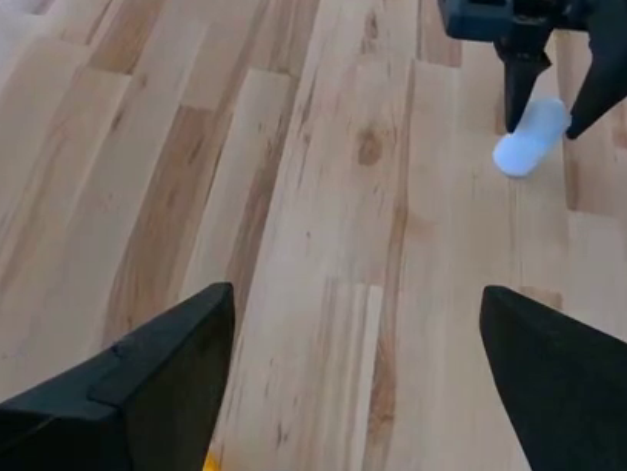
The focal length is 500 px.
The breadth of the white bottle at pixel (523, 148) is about 28 millimetres.
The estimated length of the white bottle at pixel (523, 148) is 66 millimetres.
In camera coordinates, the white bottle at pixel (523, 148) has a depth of 361 millimetres.
